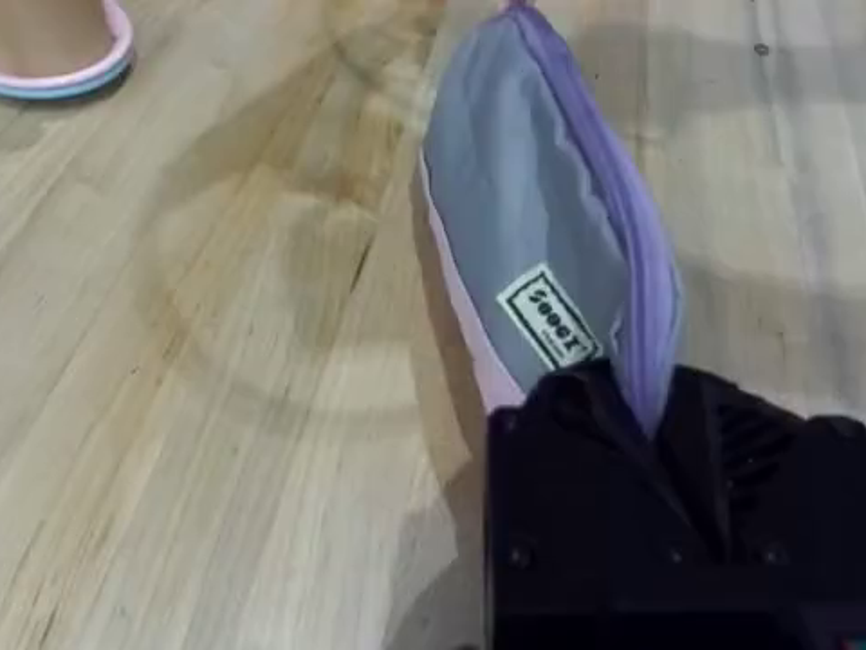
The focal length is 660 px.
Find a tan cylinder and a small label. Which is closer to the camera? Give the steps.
Tan cylinder: at (33, 37), depth ≈ 28.8 cm
Small label: at (561, 334), depth ≈ 21.0 cm
Depths: 21.0 < 28.8
Closer: small label
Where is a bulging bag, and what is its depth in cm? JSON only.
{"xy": [561, 282], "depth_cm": 21.2}
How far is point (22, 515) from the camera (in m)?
0.219
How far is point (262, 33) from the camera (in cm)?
37.2
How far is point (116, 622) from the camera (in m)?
0.208
